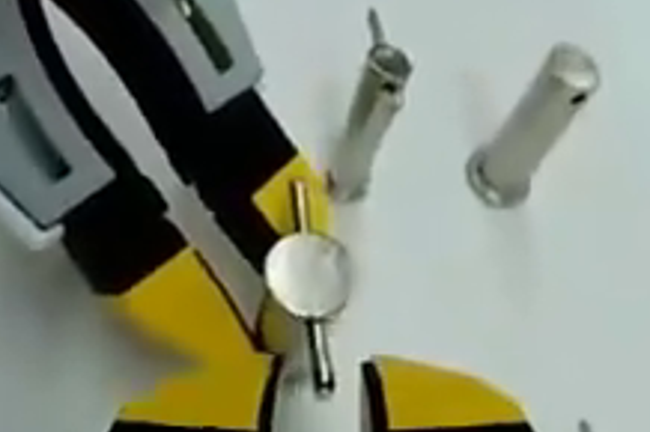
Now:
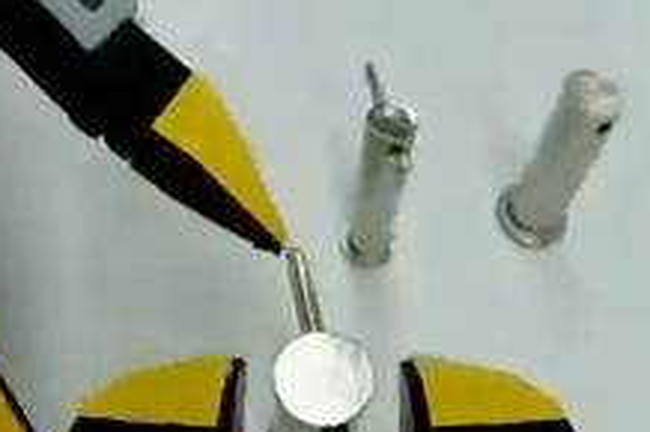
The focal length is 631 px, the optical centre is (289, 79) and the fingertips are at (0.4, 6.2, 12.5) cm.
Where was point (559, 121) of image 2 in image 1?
[538, 89]
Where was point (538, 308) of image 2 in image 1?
[494, 263]
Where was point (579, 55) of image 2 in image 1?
[565, 31]
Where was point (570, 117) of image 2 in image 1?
[550, 85]
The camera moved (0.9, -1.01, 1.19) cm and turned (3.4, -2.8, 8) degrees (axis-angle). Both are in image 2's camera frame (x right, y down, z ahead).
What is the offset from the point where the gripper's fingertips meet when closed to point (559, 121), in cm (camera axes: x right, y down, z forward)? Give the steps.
Match in image 1: (538, 89)
Lens distortion: too large to triangulate
Estimated depth ≈ 17.1 cm
Right of the camera ≈ 7.8 cm
Down from the camera ≈ 1.2 cm
Offset = (right, down, depth) - fingertips = (7.8, 1.2, 17.1) - (0.4, 6.2, 12.5) = (7.4, -5.0, 4.6) cm
Between the fingers? no
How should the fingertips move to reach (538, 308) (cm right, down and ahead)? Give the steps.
Match in image 1: (494, 263)
Lens distortion: too large to triangulate
Estimated depth ≈ 18.3 cm
Right of the camera ≈ 8.0 cm
Down from the camera ≈ 7.4 cm
Offset = (right, down, depth) - fingertips = (8.0, 7.4, 18.3) - (0.4, 6.2, 12.5) = (7.6, 1.2, 5.8) cm
Between the fingers? no
